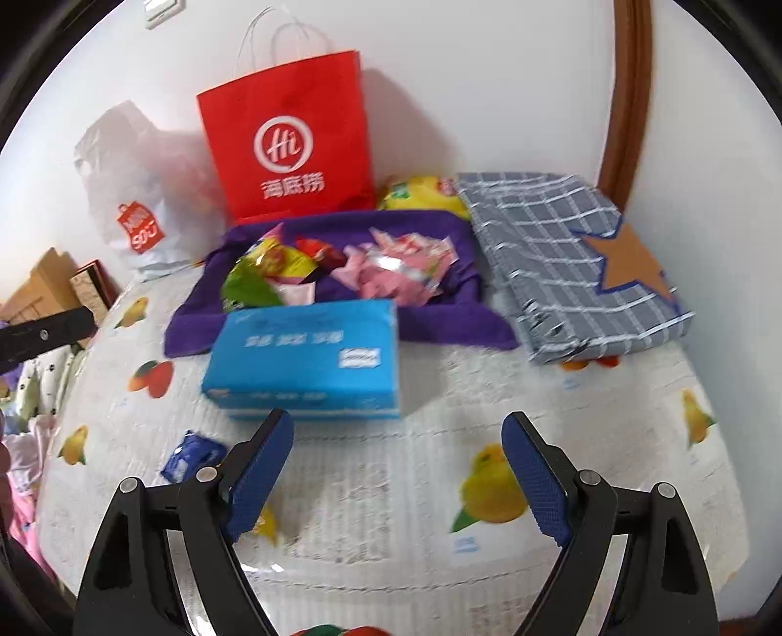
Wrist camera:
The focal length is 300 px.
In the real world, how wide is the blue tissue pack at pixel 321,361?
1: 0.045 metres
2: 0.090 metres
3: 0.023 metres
2
